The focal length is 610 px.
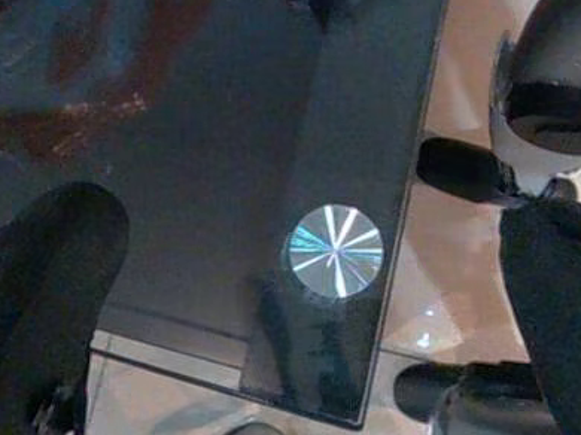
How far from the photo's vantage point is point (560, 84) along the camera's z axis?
389mm

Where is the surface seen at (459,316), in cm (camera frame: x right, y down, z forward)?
(19.6, 11.4, 73.0)

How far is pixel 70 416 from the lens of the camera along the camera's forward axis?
0.078 metres

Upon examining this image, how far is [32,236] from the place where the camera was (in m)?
0.077

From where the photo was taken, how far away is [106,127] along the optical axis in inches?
8.50

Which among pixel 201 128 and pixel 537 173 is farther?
pixel 537 173

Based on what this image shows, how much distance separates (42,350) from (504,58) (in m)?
0.456

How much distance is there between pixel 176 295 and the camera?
0.675ft

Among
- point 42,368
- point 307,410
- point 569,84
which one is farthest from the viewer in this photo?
point 569,84

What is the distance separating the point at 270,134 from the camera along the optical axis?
0.688 feet

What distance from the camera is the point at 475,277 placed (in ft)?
2.379

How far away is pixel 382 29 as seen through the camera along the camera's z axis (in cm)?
20.9

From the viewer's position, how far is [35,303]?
69mm

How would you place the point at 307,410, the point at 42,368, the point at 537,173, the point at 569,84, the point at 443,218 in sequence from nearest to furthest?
the point at 42,368
the point at 307,410
the point at 569,84
the point at 537,173
the point at 443,218

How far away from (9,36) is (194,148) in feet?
0.293

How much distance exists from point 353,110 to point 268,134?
0.030m

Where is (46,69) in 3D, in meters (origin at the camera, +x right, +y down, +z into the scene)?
(-0.092, -0.056, 0.222)

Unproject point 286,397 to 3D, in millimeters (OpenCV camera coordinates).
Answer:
(-1, 56, 196)

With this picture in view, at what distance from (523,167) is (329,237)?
1.324 feet

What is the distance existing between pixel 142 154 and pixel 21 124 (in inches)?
1.98

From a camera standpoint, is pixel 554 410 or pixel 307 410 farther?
pixel 307 410

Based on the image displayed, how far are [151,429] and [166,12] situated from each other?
0.616 m
